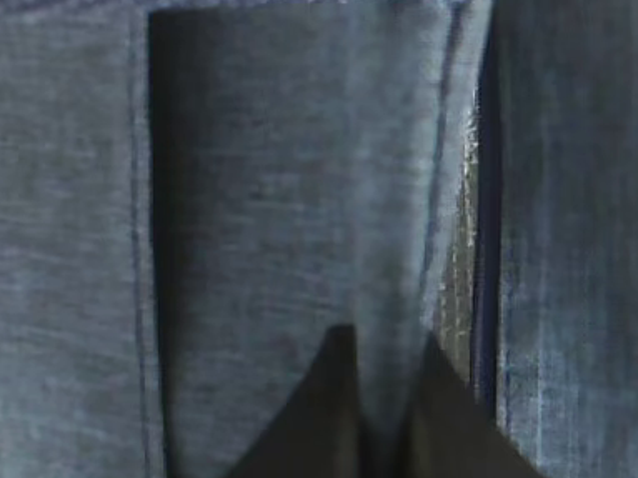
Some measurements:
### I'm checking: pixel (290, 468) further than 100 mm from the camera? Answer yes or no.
No.

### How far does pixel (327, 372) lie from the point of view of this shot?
I'd estimate 101 mm.

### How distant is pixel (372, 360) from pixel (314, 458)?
Straight line: 23 mm.

